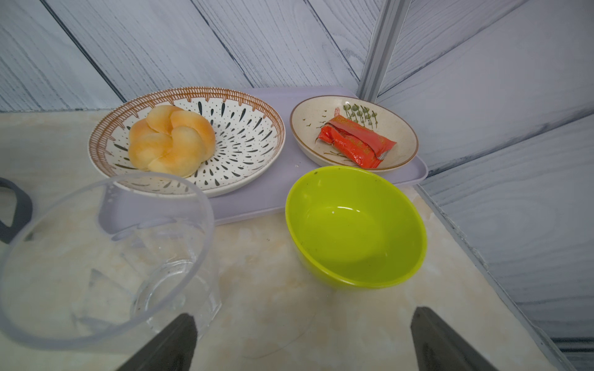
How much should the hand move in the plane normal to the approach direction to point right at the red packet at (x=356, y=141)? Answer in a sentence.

To center the red packet at (x=356, y=141) on the tool axis, the gripper moves 8.0 cm right and 2.8 cm up.

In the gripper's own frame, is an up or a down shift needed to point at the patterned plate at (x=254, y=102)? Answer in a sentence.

For pointing at the patterned plate at (x=254, y=102), the required vertical shift in the tool frame is up.

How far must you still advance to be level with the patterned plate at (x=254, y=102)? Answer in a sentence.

Ignoring sideways offset, the patterned plate at (x=254, y=102) is ahead of the fingertips along the gripper's axis by 25.2 cm.

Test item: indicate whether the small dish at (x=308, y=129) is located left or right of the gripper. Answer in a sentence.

Relative to the gripper, the small dish at (x=308, y=129) is on the right.

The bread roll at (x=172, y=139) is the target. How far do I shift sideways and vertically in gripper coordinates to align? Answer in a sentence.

Aligning the claw with the bread roll at (x=172, y=139) in the gripper frame takes 13.0 cm left and 4.2 cm up.

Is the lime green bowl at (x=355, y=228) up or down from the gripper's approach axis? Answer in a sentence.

To aim directly at the lime green bowl at (x=355, y=228), the end effector must shift, in its own frame, down.

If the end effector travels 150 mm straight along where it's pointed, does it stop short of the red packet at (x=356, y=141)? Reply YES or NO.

YES

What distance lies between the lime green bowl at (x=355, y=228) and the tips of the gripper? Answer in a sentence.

The Euclidean distance from the gripper fingertips to the lime green bowl at (x=355, y=228) is 13.3 cm.

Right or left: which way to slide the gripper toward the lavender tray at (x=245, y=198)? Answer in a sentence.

Relative to the gripper, the lavender tray at (x=245, y=198) is on the left.

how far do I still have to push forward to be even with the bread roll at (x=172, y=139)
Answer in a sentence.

The remaining forward travel before the fingers are even with the bread roll at (x=172, y=139) is 15.7 cm.

